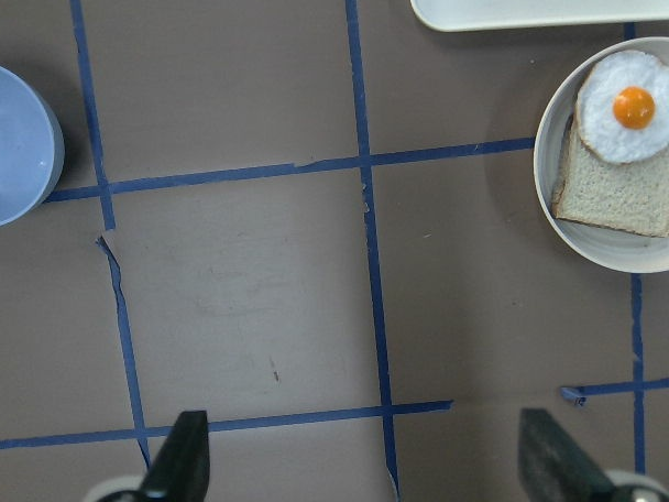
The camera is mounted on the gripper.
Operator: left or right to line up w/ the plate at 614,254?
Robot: Right
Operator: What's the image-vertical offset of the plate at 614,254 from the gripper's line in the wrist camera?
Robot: 0.4 inches up
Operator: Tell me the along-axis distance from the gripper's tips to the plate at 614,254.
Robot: 11.8 inches
